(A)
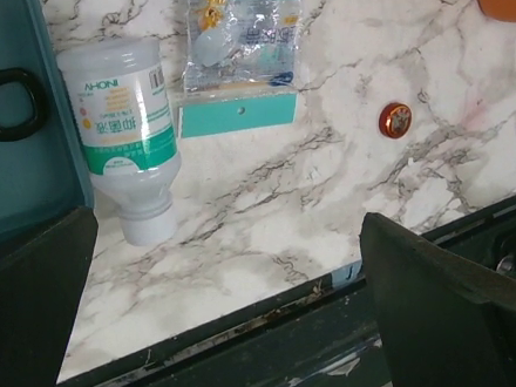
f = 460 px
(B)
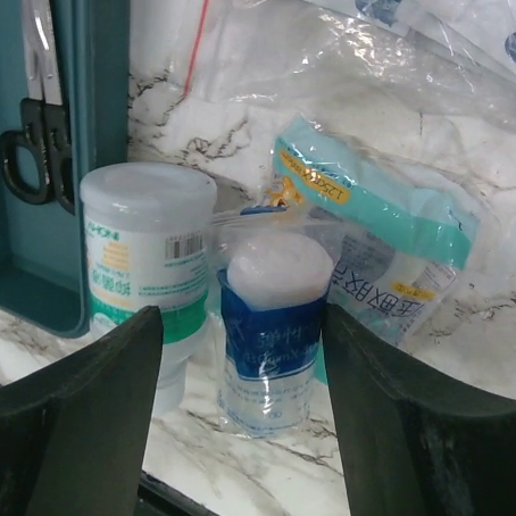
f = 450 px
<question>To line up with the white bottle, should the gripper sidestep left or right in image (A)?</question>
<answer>left</answer>
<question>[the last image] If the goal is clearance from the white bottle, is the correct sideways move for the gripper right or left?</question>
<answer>right</answer>
